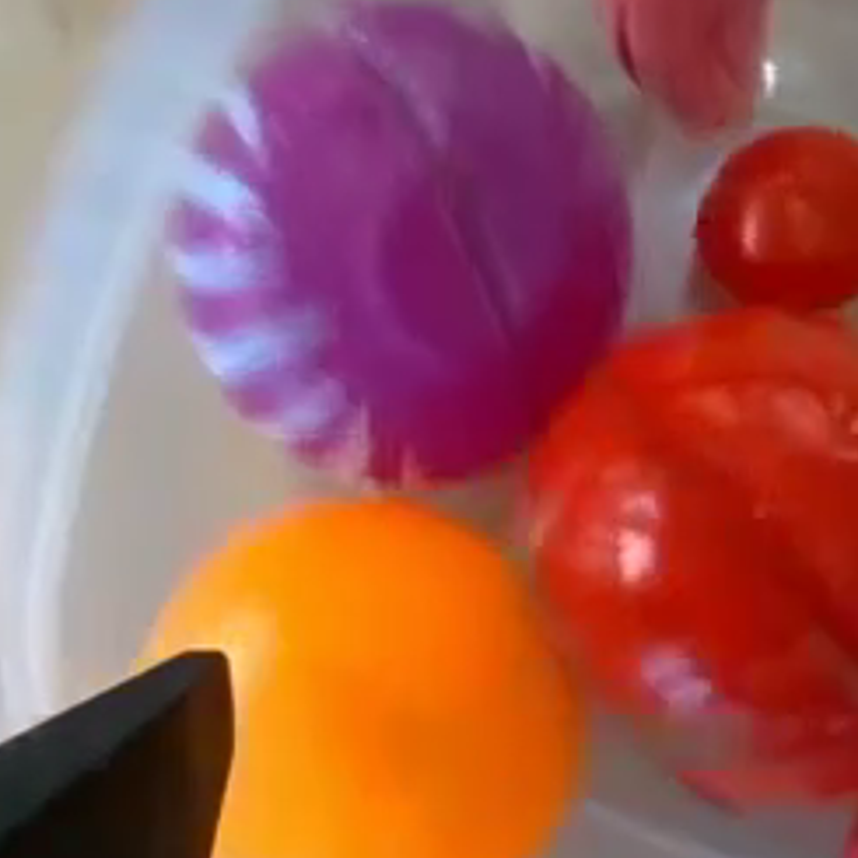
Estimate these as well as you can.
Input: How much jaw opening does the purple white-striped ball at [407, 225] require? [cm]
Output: 4.8 cm
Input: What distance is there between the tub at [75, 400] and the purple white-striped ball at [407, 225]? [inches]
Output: 3.0 in
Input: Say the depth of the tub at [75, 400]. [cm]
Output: 16.7 cm
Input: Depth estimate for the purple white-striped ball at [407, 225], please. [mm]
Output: 117 mm
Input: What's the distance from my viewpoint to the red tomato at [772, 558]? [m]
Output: 0.111 m
